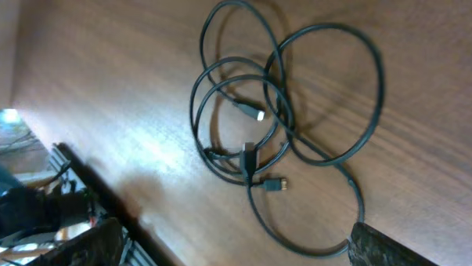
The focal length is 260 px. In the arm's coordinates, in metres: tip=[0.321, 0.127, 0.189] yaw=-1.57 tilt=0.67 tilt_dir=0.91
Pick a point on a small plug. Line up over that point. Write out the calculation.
Small plug: pixel (274, 184)
Spot straight below the gripper: (338, 169)
Error right in the image ≈ -0.071 m
Error up in the image ≈ -0.024 m
Image right, in the arm's axes = (cos(yaw), sin(yaw)) = (cos(-1.57), sin(-1.57)) = (0.001, -1.000)
Image up, in the arm's axes = (-sin(yaw), cos(yaw)) = (1.000, 0.001)
Move = error right × image right + error up × image up = -0.071 × (0.001, -1.000) + (-0.024) × (1.000, 0.001) = (-0.024, 0.071) m
Goal = tip + move = (0.321, 0.127) + (-0.024, 0.071) = (0.297, 0.198) m
Distance to move = √((-0.024)² + 0.071²) = 0.075 m
Lined up already (within 0.02 m)? 0.075 ≥ 0.02, so no
